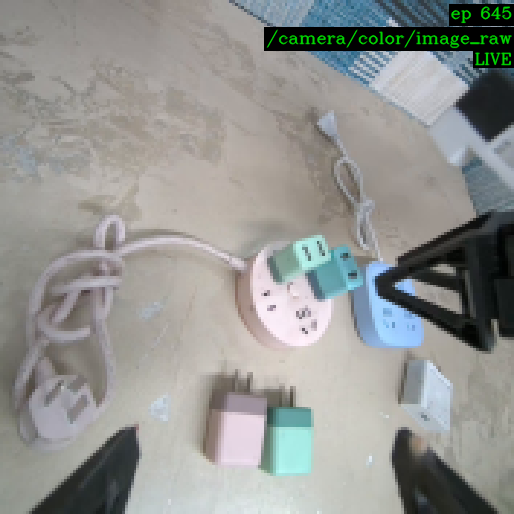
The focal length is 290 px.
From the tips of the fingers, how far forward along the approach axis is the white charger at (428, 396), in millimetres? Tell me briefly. About 165 millimeters along the axis.
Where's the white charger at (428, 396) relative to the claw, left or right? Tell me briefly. Pretty sure it's right.
